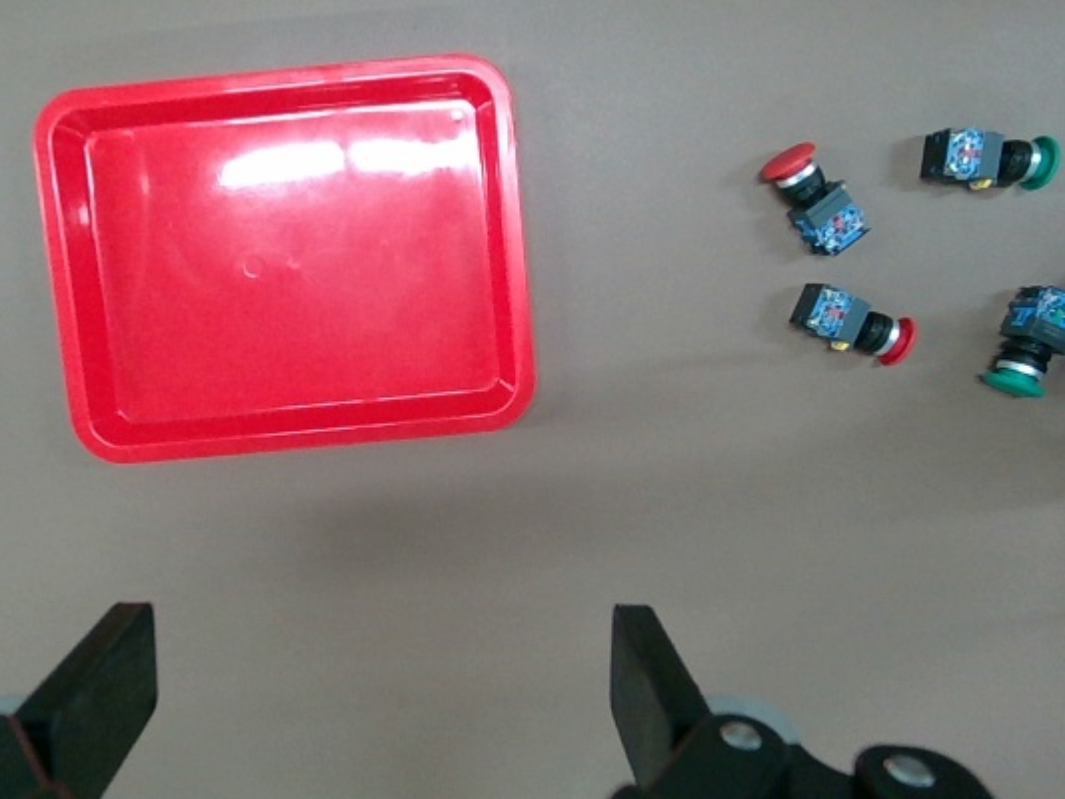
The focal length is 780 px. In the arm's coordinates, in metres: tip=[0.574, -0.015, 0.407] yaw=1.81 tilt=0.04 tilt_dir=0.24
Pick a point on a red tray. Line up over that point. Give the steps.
Red tray: pixel (288, 250)
Going straight down, the gripper lands at: (420, 343)
Error right in the picture ~ -0.095 m
Error up in the picture ~ 0.071 m
Picture right, in the arm's axes = (cos(yaw), sin(yaw)) = (cos(1.81), sin(1.81)) = (-0.237, 0.972)
Picture up, in the arm's axes = (-sin(yaw), cos(yaw)) = (-0.972, -0.237)
Move = error right * picture right + error up * picture up = -0.095 * (-0.237, 0.972) + 0.071 * (-0.972, -0.237) = (-0.046, -0.109) m
Target = tip + move = (0.574, -0.015) + (-0.046, -0.109) = (0.528, -0.124) m
Distance to move = sqrt((-0.046)**2 + (-0.109)**2) = 0.118 m
Lined up before the move (within 0.02 m)? 0.118 >= 0.02, so no
